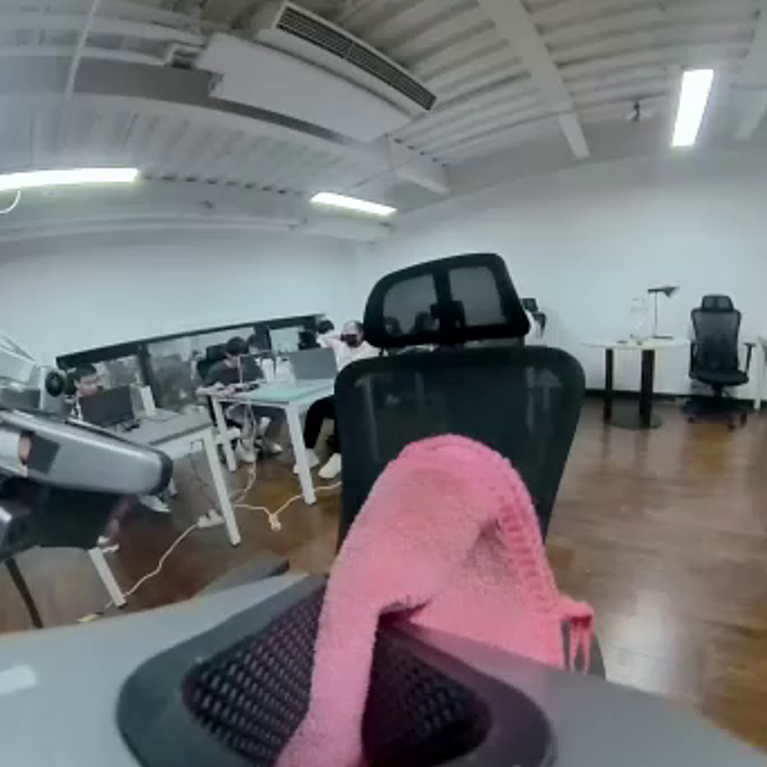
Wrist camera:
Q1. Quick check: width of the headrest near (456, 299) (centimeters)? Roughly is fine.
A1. 16 centimeters

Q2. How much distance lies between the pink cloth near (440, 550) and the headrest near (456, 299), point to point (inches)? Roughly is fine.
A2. 24 inches

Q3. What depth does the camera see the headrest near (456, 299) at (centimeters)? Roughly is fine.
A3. 61 centimeters

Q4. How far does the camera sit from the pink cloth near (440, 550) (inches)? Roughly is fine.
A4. 4 inches

